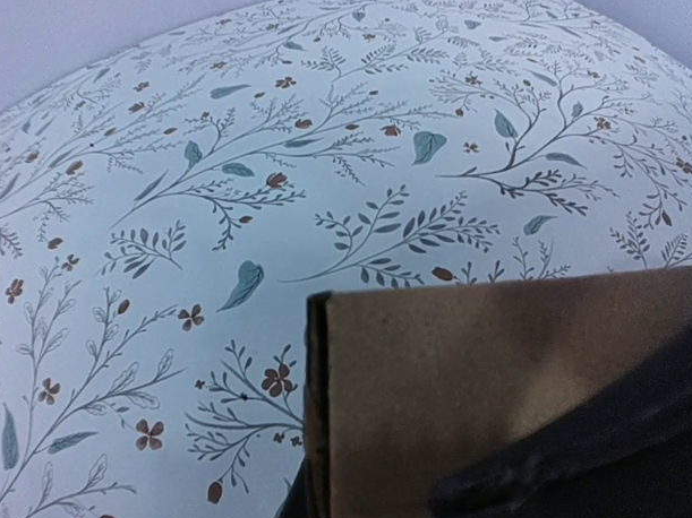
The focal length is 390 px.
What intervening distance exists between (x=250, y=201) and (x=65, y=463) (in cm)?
15.8

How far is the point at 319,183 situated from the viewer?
7.98 inches

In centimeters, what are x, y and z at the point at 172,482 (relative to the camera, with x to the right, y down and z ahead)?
(-6.5, 8.4, 11.9)

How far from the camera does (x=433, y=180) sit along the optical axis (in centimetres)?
20.1

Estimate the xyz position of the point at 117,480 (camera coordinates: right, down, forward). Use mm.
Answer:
(-90, 88, 117)

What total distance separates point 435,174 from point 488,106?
3.41 inches

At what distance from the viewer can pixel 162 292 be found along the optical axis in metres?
0.167

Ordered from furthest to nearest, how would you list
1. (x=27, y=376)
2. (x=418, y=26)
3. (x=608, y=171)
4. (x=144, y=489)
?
1. (x=418, y=26)
2. (x=608, y=171)
3. (x=27, y=376)
4. (x=144, y=489)

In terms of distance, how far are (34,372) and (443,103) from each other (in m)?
0.293

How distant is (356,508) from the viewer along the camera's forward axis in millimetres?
41

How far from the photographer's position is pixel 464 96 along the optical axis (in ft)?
0.818

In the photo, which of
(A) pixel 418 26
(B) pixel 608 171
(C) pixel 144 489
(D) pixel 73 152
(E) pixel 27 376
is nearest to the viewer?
(C) pixel 144 489

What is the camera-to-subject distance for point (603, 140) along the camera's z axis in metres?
0.222

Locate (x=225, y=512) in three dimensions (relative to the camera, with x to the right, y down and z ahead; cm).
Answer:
(-4.2, 9.1, 11.3)

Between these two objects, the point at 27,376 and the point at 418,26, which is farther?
the point at 418,26

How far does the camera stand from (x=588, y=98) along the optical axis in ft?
0.833

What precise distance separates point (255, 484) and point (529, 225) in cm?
17.0

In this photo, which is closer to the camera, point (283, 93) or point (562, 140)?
point (562, 140)

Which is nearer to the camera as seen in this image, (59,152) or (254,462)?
(254,462)

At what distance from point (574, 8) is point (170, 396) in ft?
2.076

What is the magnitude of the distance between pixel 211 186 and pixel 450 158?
137 millimetres

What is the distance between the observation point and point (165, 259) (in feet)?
0.585

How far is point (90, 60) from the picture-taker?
352mm
